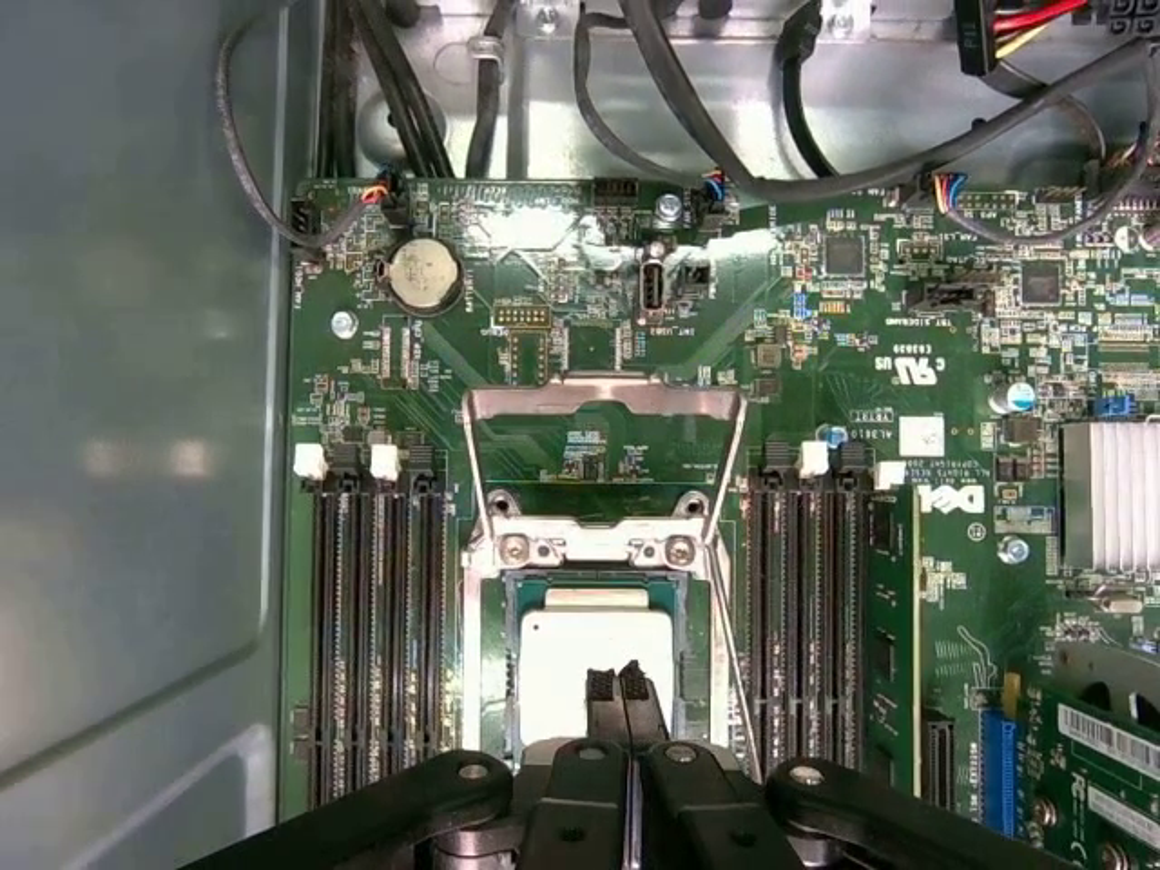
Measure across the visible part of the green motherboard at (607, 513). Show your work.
Physical size: about 22.5 cm
Edges: (287, 502), (1063, 530)
Size in the image = sqrt((1063 - 287)^2 + (530 - 502)^2) = 777 px
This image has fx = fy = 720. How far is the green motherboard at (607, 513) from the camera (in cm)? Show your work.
Depth = focal length * physical size / size in the image = 720 * 22.5 / 777 = 20.8 cm
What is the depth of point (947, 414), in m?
0.208
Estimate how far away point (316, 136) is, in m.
0.223
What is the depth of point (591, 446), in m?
0.208
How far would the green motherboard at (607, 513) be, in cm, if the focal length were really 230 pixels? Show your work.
Depth = focal length * physical size / size in the image = 230 * 22.5 / 777 = 6.7 cm
